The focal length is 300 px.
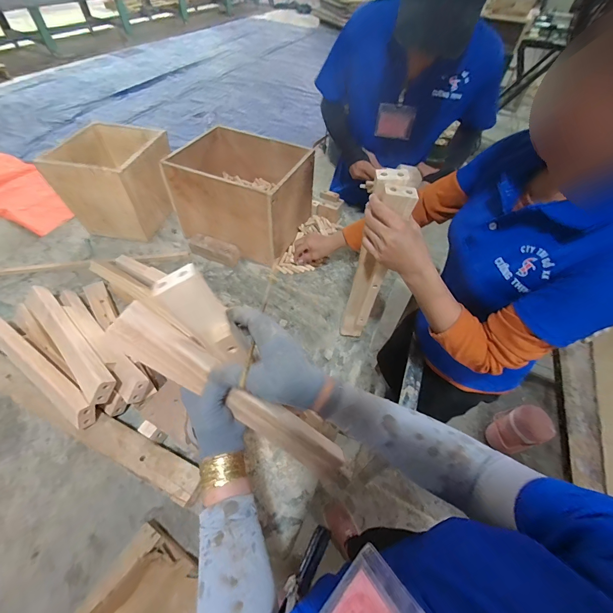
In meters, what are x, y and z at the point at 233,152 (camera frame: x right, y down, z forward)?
(-0.231, -0.489, 0.958)

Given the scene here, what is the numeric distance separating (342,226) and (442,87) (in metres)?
0.45

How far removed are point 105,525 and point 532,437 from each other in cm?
167.0

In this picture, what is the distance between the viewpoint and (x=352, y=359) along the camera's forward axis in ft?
2.33

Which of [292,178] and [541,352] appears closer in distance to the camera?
[541,352]

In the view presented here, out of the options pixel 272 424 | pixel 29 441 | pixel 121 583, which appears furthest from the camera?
pixel 29 441

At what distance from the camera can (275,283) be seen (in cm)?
84.0

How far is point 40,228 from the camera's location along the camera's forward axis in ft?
6.66

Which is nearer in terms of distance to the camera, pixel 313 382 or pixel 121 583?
pixel 313 382

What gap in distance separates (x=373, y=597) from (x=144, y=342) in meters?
0.29

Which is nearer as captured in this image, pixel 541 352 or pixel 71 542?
pixel 541 352

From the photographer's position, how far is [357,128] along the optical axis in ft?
2.97

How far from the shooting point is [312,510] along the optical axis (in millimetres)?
1206

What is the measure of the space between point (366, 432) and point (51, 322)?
68.6 cm

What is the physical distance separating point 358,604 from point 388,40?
96.7 centimetres

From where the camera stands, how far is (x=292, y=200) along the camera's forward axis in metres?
0.82

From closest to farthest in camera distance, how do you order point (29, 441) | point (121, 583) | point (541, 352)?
point (541, 352), point (121, 583), point (29, 441)

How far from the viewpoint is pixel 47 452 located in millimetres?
1263

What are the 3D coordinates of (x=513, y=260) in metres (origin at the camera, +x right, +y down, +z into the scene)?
(0.315, -0.070, 0.459)

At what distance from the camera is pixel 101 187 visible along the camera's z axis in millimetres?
791

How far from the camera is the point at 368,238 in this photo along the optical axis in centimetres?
47.1

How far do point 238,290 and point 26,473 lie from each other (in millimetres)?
1260

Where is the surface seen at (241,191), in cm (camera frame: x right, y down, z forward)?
(-15.6, -27.6, 72.3)
